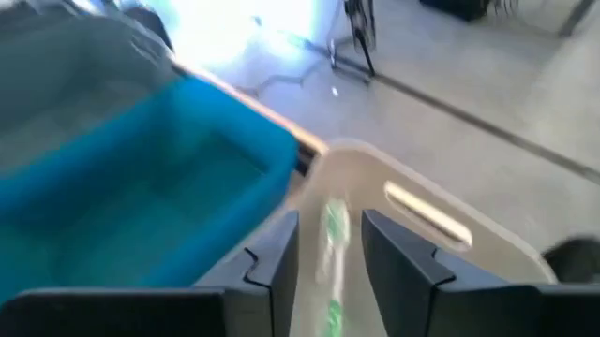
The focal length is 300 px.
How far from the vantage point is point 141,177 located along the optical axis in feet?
0.862

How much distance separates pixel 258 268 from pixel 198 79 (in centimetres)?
21.9

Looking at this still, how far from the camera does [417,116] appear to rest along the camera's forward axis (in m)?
1.589

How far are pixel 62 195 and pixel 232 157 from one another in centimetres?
12.8

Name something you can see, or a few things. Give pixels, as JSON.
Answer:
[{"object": "green toothbrush", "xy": [332, 233]}]

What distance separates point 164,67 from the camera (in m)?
0.257

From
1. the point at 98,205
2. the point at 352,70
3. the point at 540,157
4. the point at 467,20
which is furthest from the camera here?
the point at 467,20

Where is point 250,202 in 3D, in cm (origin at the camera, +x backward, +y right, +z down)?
(-18.7, -3.4, 2.1)

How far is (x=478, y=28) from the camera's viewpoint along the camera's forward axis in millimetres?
2180

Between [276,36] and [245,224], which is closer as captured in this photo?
[245,224]

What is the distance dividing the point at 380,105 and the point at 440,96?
363 mm

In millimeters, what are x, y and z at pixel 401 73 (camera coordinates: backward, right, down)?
(-1809, 568, -568)

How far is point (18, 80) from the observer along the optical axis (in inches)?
11.20

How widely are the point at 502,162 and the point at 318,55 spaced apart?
3.901 feet

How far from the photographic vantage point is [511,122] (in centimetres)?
160.2

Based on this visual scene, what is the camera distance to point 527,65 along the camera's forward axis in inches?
75.84

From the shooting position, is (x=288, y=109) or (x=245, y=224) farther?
(x=288, y=109)

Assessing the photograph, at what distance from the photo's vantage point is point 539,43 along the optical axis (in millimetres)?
2100
